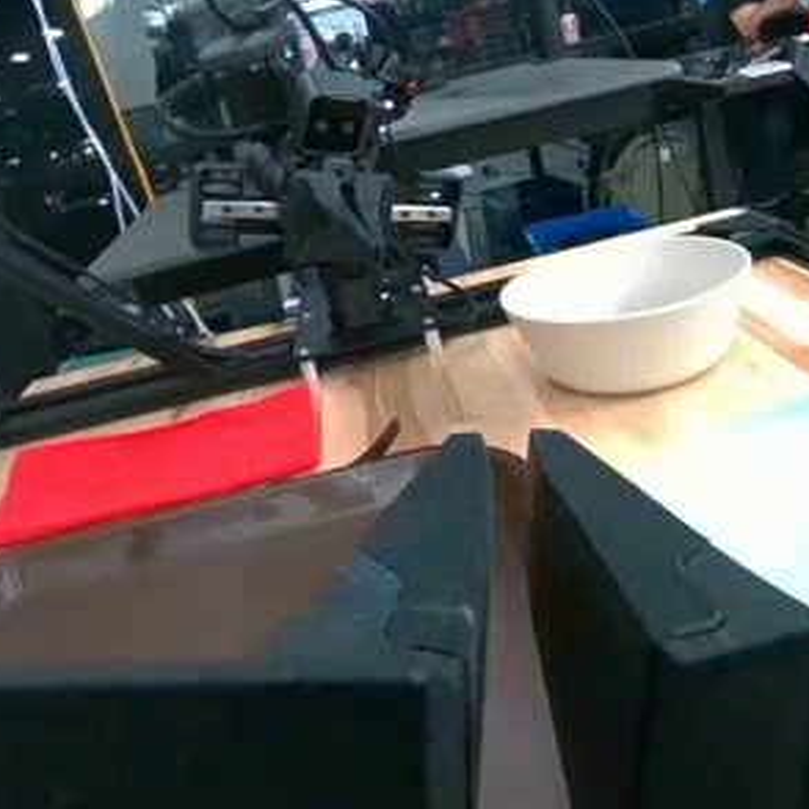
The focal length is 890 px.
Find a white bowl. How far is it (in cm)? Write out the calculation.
Location: (633, 349)
Edge pixels: (516, 323), (739, 310)
Size in pixels = sqrt((739 - 516)**2 + (323 - 310)**2) = 223 px
True size ~ 14.2 cm
Distance = focal length * true size / size in pixels = 890 * 14.2 / 223 = 56.7 cm
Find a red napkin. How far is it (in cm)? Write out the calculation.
Location: (100, 479)
Edge pixels: (1, 501), (318, 427)
Size in pixels = sqrt((318 - 1)**2 + (501 - 427)**2) = 326 px
True size ~ 23.3 cm
Distance = focal length * true size / size in pixels = 890 * 23.3 / 326 = 63.6 cm
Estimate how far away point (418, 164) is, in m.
1.114
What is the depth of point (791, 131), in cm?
268.5
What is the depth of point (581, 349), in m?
0.568
